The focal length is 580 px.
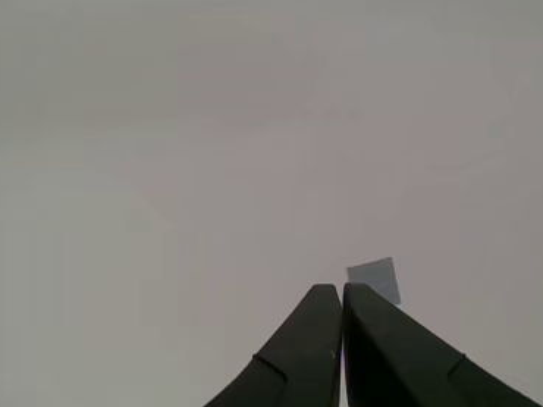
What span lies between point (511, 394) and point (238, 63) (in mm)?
289

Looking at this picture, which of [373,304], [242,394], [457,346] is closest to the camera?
[242,394]

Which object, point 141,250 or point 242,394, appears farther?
point 141,250

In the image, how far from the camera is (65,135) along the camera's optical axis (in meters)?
0.345

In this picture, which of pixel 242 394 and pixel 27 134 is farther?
pixel 27 134

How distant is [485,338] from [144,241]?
0.621 feet

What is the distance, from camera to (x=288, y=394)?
0.062 metres

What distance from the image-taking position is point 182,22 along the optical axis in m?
0.341

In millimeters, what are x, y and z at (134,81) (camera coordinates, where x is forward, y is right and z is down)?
(341, -81, -71)

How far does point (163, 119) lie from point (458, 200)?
0.170m

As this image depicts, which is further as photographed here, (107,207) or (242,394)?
(107,207)

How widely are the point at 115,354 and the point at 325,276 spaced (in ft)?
0.411

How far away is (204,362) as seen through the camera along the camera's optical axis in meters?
0.310

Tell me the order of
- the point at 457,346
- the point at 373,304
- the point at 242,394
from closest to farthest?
the point at 242,394, the point at 373,304, the point at 457,346

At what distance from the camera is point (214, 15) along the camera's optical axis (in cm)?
33.7

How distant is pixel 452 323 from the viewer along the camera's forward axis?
28.9 cm

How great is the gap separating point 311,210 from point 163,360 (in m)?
0.115

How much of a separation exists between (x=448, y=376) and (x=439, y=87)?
0.263 meters

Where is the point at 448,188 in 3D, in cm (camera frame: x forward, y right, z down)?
(29.8, 9.2, -0.8)

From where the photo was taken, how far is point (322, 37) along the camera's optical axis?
12.69 inches

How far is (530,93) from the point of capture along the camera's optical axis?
0.974 ft

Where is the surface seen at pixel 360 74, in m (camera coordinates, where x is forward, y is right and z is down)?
(0.315, 0.049, -0.070)

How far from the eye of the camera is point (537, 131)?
29.4 centimetres
